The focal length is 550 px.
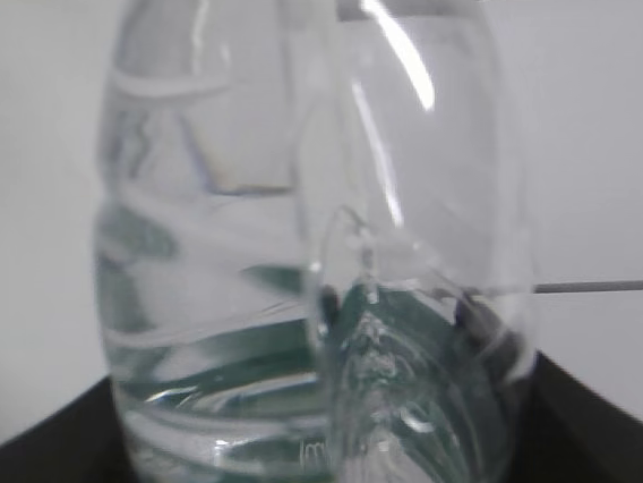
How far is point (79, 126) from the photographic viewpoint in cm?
31.3

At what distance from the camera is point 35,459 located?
0.07m

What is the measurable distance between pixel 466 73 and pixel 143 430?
267 millimetres

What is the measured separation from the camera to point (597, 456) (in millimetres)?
67

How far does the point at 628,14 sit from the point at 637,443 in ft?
0.93

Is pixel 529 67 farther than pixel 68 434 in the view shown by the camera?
Yes

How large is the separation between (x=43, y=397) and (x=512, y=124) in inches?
11.11

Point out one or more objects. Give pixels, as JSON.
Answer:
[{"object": "clear bottle", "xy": [313, 251]}]

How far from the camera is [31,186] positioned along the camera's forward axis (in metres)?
0.28

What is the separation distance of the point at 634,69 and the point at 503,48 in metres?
0.07

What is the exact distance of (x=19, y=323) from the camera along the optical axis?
27.0cm

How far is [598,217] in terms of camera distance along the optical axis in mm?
311

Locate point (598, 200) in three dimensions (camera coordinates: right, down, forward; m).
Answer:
(0.155, -0.023, 0.308)

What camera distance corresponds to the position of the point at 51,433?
75 millimetres

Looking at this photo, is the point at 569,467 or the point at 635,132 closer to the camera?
the point at 569,467

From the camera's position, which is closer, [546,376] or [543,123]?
[546,376]

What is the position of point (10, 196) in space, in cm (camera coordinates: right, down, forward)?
(-14.7, -2.1, 26.8)

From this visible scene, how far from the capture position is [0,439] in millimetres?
254
